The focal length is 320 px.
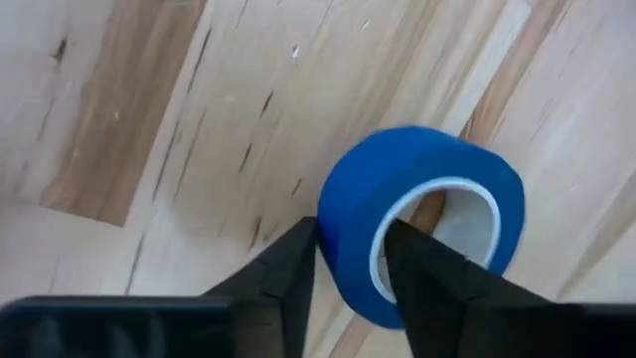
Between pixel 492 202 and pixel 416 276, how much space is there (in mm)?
36

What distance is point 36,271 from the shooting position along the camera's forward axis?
8.7 centimetres

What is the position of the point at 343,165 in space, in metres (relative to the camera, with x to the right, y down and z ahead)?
(0.007, -0.005, 0.097)

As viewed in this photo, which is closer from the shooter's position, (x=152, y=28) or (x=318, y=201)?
(x=152, y=28)

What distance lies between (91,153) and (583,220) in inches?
7.43

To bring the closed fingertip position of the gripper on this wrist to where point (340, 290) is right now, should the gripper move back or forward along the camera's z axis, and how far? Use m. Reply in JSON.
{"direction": "back", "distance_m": 0.021}

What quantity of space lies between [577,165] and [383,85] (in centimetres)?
9.5

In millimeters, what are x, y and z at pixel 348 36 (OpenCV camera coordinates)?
(8, -40, 87)

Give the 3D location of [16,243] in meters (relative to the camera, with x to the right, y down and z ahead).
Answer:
(-0.079, 0.016, 0.083)

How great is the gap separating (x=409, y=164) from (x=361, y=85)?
0.094 ft

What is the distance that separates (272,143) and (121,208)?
4.5 centimetres

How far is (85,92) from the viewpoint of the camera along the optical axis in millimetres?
76

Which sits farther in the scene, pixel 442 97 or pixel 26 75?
pixel 442 97

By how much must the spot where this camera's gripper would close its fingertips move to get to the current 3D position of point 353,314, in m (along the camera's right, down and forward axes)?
(0.003, 0.033, 0.016)

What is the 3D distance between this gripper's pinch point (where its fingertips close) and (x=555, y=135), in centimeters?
8.7

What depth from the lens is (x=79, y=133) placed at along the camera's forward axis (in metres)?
0.08

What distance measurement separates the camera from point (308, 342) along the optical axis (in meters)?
0.12

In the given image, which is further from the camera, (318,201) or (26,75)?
(318,201)

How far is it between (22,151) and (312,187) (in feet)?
0.24

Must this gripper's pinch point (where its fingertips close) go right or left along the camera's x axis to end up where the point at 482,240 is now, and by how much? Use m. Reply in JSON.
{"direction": "right", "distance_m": 0.041}

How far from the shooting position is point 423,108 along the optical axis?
0.333ft

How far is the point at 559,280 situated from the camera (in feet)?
0.51

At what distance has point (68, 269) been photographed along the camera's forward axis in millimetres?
89

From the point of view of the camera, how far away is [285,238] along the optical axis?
88mm

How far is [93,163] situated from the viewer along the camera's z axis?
8.1cm
